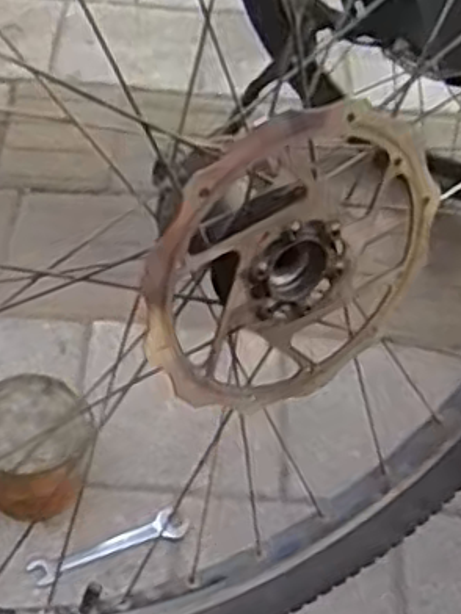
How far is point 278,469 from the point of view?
3.528 feet

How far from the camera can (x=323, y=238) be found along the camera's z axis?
1.369 ft

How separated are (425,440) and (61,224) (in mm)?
772

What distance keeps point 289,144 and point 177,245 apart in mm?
60

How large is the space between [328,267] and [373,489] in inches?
10.33

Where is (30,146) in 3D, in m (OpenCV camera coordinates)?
(-0.302, -0.242, 1.385)

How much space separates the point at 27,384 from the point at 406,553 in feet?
1.497

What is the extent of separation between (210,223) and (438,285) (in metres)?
1.005

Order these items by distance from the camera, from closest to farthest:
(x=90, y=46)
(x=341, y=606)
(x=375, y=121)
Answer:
(x=375, y=121)
(x=341, y=606)
(x=90, y=46)

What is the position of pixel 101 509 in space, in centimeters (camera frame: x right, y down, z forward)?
(-14.6, 22.9, 101.5)

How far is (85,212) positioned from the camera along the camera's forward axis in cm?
129.5

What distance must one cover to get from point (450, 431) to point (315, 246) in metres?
0.273

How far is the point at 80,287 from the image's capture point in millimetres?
1203

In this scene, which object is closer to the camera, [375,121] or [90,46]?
[375,121]

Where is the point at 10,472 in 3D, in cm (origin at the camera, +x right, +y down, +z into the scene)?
(-21.9, 16.4, 89.0)

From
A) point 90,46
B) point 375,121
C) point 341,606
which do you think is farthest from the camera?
point 90,46

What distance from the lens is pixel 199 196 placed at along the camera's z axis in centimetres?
36.8

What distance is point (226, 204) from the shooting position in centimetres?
40.5

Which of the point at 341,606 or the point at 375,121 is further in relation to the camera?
the point at 341,606

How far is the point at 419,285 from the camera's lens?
4.505 ft

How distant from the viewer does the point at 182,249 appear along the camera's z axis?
375 mm

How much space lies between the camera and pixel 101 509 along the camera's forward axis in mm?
1015
